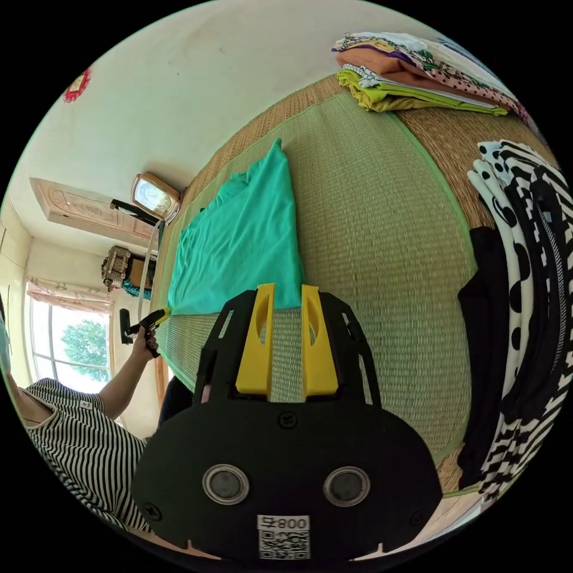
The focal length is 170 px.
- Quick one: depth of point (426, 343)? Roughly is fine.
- 0.12 m
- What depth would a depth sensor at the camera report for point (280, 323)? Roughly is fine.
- 0.23 m
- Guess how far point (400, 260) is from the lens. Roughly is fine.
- 0.15 m
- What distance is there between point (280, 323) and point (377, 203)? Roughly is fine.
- 0.20 m
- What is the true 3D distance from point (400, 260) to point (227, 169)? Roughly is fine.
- 0.61 m
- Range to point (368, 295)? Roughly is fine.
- 0.17 m
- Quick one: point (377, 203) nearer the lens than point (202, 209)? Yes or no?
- Yes
